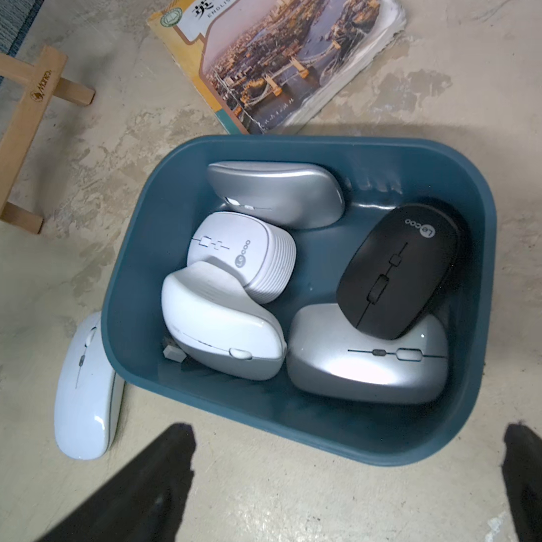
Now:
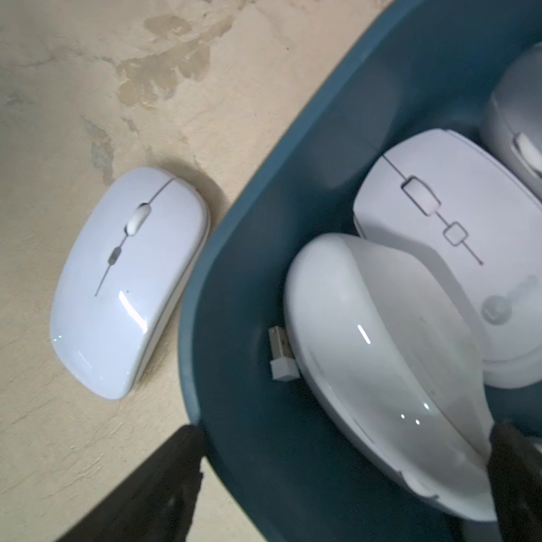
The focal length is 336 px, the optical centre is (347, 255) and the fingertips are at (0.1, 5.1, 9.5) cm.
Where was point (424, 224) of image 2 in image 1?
[207, 250]
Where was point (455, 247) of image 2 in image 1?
[218, 249]
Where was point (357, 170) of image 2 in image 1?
[185, 248]
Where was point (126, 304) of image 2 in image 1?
[93, 383]
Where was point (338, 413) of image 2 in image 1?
[195, 348]
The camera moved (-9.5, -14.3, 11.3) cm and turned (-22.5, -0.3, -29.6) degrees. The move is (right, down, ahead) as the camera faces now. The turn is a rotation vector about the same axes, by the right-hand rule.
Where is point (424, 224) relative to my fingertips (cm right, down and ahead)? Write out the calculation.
Match in image 1: (207, 250)
Lens distortion: small
Without the rotation = (207, 250) rotated by (22.5, 0.3, 29.6) degrees = (251, 35)
Parallax in y = 35 - 224 = -189 px
Pixels from centre = 35 - 255 = -220 px
Depth = (focal length · move down - pixels from centre · move ahead) / parallax = (336 · (-14.3) - (-220) · 11.3) / (-189) = (-4804.8 - (-2486)) / (-189) = -2318.8 / (-189) = 12.3 cm
Right of the camera = (x - centre x) · depth / focal length = (424 - 347) · 12.3 / 336 = 2.8 cm
Down from the camera = (y - centre y) · depth / focal length = (224 - 255) · 12.3 / 336 = -1.1 cm
From the fingertips = (right, down, depth) - fingertips = (2.8, -1.1, 12.3) - (0.1, 5.1, 9.5) = (2.7, -6.2, 2.8) cm
Between the fingers? no
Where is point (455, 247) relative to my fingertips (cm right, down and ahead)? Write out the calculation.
Match in image 1: (218, 249)
Lens distortion: small
Without the rotation = (218, 249) rotated by (22.5, 0.3, 29.6) degrees = (262, 41)
Parallax in y = 41 - 247 = -206 px
Pixels from centre = 41 - 255 = -214 px
Depth = (focal length · move down - pixels from centre · move ahead) / parallax = (336 · (-14.3) - (-214) · 11.3) / (-206) = (-4804.8 - (-2418.2)) / (-206) = -2386.6 / (-206) = 11.6 cm
Right of the camera = (x - centre x) · depth / focal length = (455 - 347) · 11.6 / 336 = 3.7 cm
Down from the camera = (y - centre y) · depth / focal length = (247 - 255) · 11.6 / 336 = -0.3 cm
From the fingertips = (right, down, depth) - fingertips = (3.7, -0.3, 11.6) - (0.1, 5.1, 9.5) = (3.6, -5.4, 2.1) cm
Between the fingers? no
